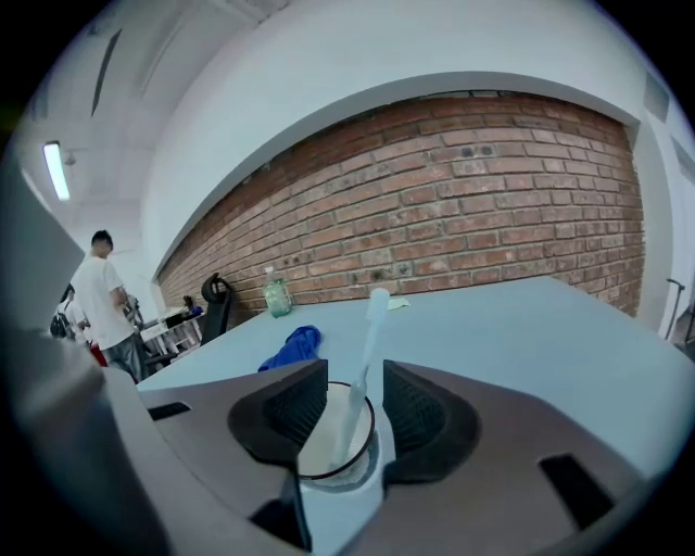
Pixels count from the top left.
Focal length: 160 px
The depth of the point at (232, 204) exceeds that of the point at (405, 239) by 10.5 inches.
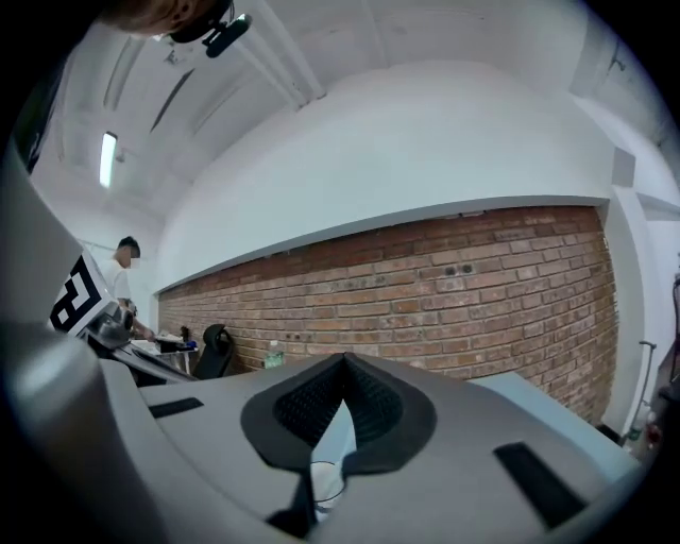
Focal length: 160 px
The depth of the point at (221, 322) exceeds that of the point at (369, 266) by 14.1 inches.
